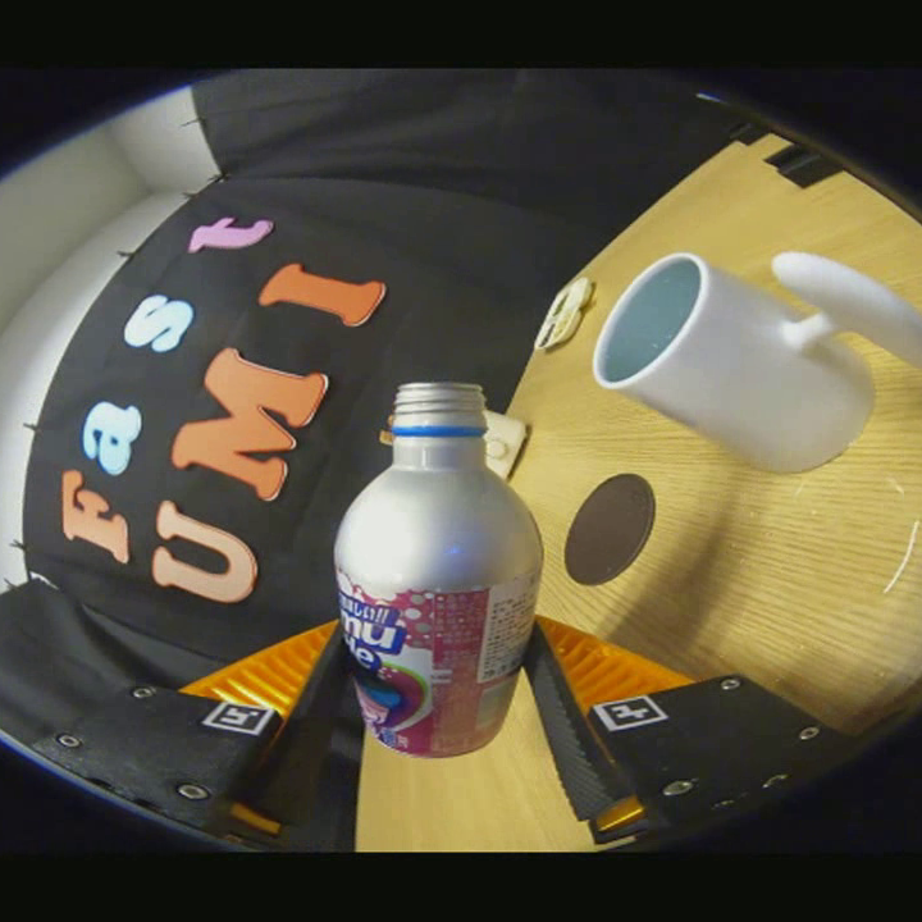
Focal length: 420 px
Input: Is the silver bottle seen at (x=437, y=565) small enough across to fit a 3 cm opening? Return JSON.
Output: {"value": false}
Input: From the camera, how far is the silver bottle seen at (x=437, y=565) (cm)? Return JSON.
Output: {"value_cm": 10.0}
